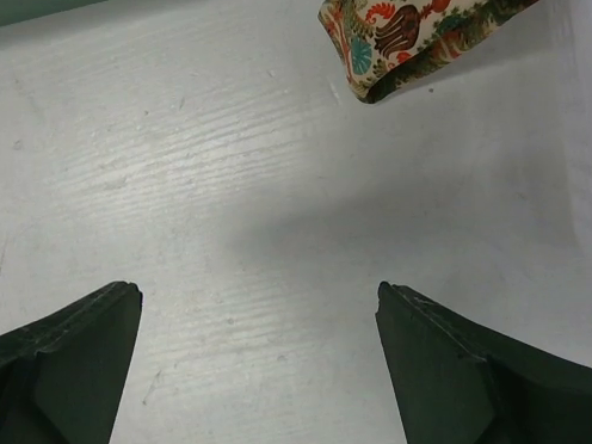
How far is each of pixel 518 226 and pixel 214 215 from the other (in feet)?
0.445

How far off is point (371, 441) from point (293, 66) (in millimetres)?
180

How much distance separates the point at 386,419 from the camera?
0.229 meters

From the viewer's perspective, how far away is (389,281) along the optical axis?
0.718 ft

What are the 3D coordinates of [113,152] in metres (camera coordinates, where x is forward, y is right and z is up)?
(0.217, -0.087, 0.033)

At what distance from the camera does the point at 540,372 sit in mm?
77

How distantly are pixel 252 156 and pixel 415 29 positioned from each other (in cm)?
10.3

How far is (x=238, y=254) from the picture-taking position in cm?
22.1

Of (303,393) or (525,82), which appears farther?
(303,393)

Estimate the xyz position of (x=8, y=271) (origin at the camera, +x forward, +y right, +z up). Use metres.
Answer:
(0.228, -0.147, -0.025)

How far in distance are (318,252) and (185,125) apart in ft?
0.277

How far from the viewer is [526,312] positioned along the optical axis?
21.8cm

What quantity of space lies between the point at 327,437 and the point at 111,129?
181 millimetres

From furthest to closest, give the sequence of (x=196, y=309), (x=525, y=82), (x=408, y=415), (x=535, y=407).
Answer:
(x=196, y=309)
(x=525, y=82)
(x=408, y=415)
(x=535, y=407)

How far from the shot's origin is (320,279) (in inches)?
8.68

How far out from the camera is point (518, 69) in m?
0.203

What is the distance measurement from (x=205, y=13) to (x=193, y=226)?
0.097 m

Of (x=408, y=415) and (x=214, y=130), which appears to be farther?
(x=214, y=130)

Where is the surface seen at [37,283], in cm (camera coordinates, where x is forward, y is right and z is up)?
(22.8, -13.1, -3.1)

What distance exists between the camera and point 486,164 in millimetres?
209

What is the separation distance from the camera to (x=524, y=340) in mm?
220

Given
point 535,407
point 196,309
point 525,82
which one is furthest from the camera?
point 196,309
